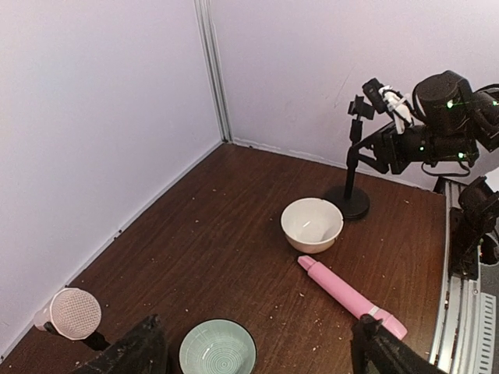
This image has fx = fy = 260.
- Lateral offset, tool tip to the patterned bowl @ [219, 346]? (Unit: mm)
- Maybe 59mm to the left.
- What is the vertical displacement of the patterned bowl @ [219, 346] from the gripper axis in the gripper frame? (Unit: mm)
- Looks like 270mm down.
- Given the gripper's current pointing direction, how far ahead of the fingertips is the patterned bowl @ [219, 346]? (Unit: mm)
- About 164mm along the axis.
